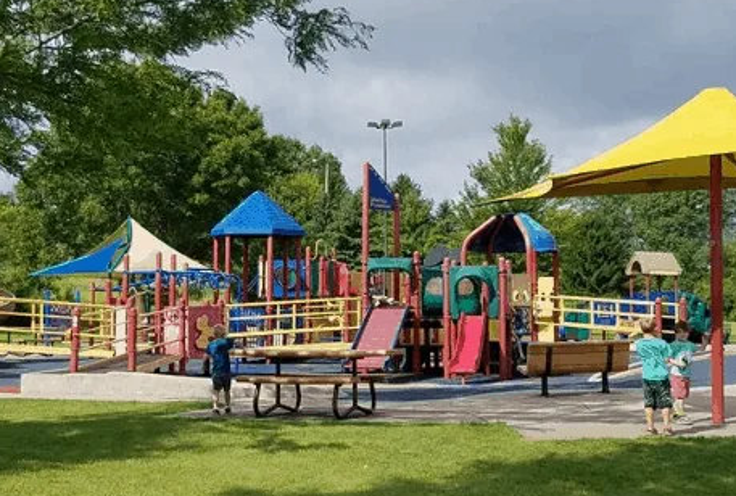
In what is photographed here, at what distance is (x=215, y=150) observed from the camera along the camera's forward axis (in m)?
53.7

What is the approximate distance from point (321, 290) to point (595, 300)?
29.8 ft

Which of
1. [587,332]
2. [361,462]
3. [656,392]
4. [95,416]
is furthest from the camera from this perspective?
[587,332]

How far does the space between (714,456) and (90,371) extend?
1175cm

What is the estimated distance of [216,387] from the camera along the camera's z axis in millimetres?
14683

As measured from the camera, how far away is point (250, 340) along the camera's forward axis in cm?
2632

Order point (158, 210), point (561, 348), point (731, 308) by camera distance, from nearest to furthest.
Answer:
point (561, 348) < point (158, 210) < point (731, 308)

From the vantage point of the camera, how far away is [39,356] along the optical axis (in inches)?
1299

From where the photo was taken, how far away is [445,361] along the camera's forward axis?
22480 mm

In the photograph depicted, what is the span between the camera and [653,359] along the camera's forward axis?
41.4ft

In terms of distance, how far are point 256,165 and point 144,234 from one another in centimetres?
1827

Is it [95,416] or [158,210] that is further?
[158,210]

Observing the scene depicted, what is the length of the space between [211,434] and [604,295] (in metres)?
44.9

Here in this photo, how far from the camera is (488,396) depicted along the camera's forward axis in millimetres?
18357

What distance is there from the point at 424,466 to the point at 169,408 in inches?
260

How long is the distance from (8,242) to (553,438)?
1975 inches

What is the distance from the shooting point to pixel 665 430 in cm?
1269

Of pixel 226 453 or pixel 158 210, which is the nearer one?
pixel 226 453

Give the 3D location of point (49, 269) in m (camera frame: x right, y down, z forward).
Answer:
(-11.44, 0.78, 39.05)

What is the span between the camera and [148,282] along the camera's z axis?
4525cm

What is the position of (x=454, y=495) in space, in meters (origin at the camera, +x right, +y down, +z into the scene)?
(0.68, 1.95, 8.78)

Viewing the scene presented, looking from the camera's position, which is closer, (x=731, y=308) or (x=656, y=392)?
(x=656, y=392)

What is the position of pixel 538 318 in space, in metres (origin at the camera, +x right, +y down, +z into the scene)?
(3.96, 1.63, 25.91)
